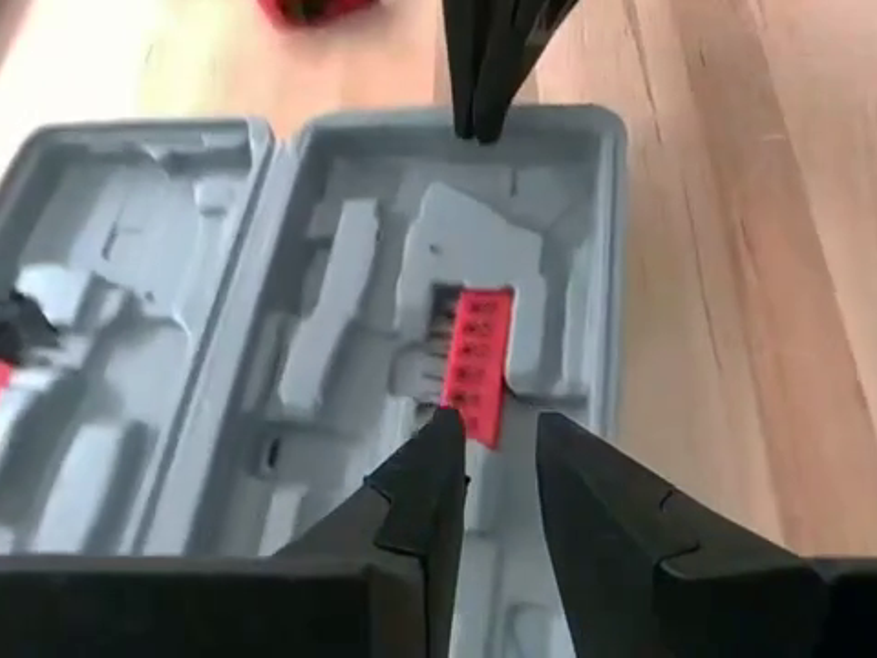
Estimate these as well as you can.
[request] How far does the camera sit from the red bit holder at column 475, row 362?
A. 15.8 inches
B. 10.4 inches
C. 6.9 inches
[reply] C. 6.9 inches
